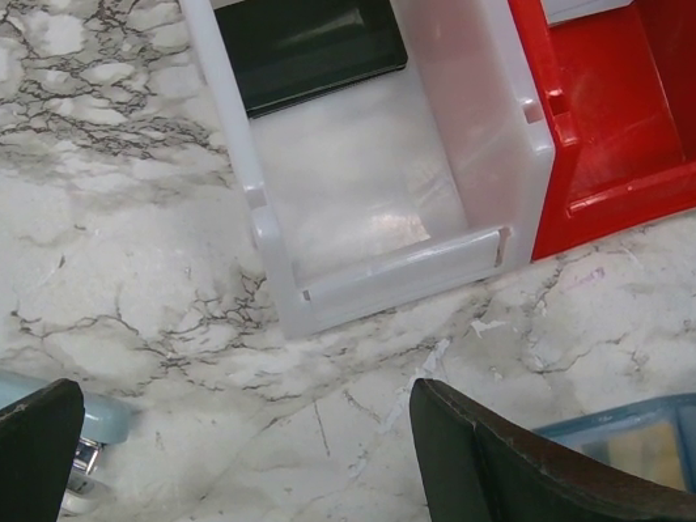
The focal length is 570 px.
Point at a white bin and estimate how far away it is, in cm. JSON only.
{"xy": [395, 170], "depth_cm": 29.1}
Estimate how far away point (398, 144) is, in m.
0.291
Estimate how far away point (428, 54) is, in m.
0.275
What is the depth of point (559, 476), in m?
0.083
